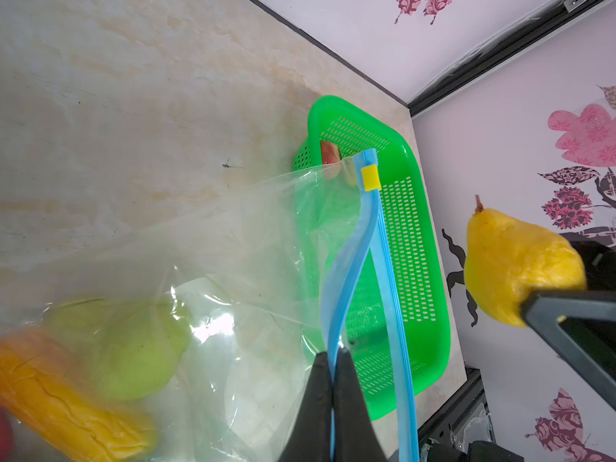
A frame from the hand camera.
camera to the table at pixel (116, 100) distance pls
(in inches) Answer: about 11in
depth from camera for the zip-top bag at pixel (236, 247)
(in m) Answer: about 0.32m
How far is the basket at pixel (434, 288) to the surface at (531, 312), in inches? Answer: about 13in
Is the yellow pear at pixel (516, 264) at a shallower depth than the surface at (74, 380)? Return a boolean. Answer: true
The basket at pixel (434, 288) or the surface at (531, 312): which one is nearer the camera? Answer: the surface at (531, 312)
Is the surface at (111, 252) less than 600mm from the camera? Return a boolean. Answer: true
